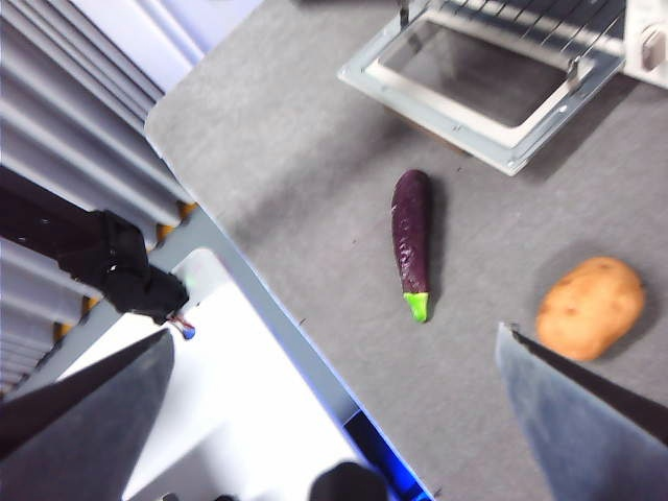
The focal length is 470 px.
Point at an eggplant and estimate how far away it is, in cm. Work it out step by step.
Pixel: (411, 200)
Endpoints: (411, 170), (411, 311)
Span in the image = 311 − 170 = 141 px
Real span ≈ 15.4 cm
Distance = focal length × real span / span in the image = 470 × 15.4 / 141 = 51.3 cm
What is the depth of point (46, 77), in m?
1.31
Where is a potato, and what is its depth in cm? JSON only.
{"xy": [592, 307], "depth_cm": 35.8}
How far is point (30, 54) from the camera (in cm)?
126.8
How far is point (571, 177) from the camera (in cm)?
46.9
